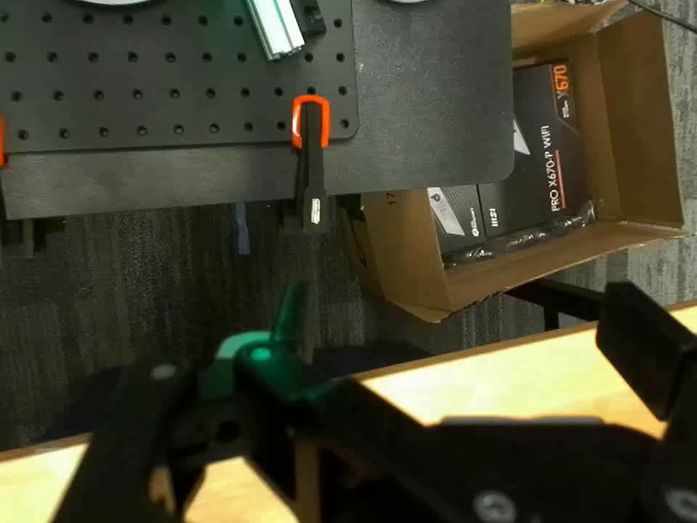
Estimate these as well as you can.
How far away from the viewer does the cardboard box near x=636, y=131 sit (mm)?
914
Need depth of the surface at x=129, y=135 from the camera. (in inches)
15.3
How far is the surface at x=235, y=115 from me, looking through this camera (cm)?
40.5
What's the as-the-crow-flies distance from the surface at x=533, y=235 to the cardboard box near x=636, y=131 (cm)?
24.8
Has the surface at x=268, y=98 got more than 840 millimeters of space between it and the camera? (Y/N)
N.
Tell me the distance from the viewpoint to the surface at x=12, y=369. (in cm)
115.5
